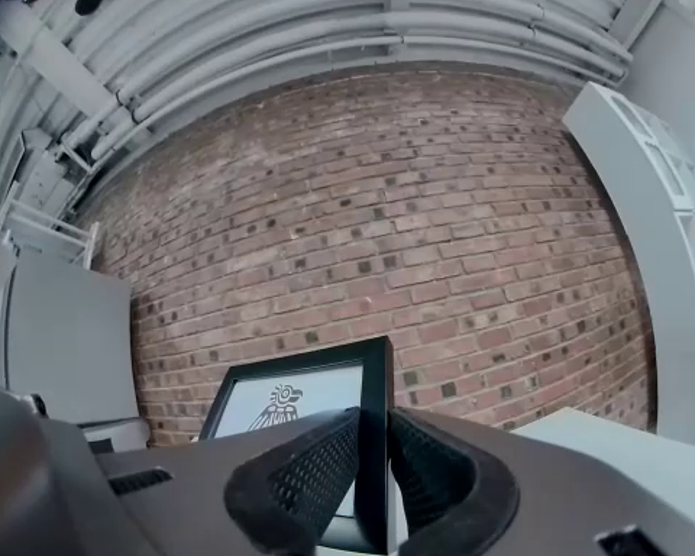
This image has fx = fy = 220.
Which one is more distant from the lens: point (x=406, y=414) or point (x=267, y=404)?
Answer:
point (x=267, y=404)
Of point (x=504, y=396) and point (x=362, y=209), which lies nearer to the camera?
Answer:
point (x=504, y=396)
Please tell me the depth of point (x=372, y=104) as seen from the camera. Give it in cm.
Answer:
approx. 85.6 cm
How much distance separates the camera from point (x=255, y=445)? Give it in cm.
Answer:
approx. 6.4 cm
